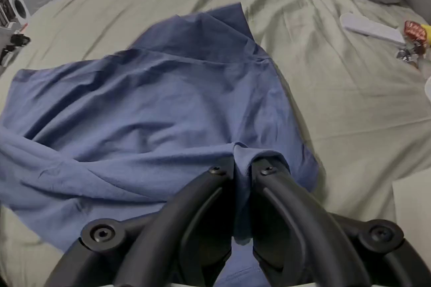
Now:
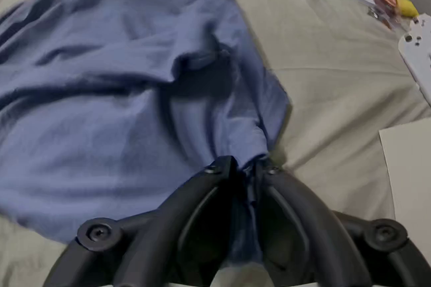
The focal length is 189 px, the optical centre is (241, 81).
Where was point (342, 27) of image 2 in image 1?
[371, 83]
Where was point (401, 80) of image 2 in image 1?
[423, 127]
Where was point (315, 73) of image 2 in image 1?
[344, 139]
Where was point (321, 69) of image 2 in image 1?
[349, 134]
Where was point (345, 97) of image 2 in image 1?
[366, 156]
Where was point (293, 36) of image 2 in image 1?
[328, 104]
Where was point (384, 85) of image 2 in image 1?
[404, 137]
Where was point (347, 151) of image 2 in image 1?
[362, 201]
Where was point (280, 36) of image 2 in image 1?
[318, 106]
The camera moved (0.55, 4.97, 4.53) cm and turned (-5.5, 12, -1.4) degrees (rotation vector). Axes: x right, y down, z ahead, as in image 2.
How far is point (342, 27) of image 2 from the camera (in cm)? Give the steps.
In image 1: (371, 83)
Lens distortion: too large to triangulate
Depth ≈ 20.2 cm
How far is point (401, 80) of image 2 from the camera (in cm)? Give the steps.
In image 1: (423, 127)
Lens distortion: too large to triangulate
Depth ≈ 17.5 cm
